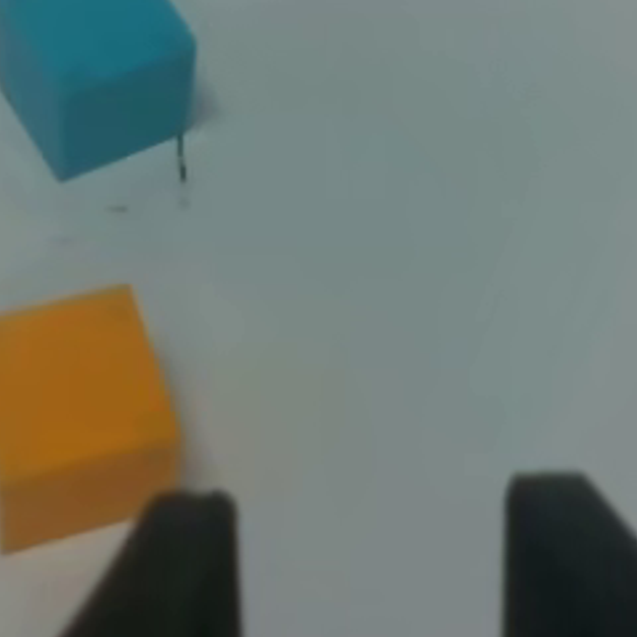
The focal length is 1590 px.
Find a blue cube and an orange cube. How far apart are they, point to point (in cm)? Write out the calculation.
Blue cube: at (91, 54), depth ≈ 41.1 cm
Orange cube: at (70, 407), depth ≈ 35.3 cm
Gap across the image ≈ 8.2 cm
Depth gap = 41.1 - 35.3 = 5.8 cm
Distance = √(gap across the image² + depth gap²) = √(8.2² + 5.8²) = 10.0 cm
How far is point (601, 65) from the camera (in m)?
0.483
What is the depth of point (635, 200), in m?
0.452
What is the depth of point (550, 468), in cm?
39.7
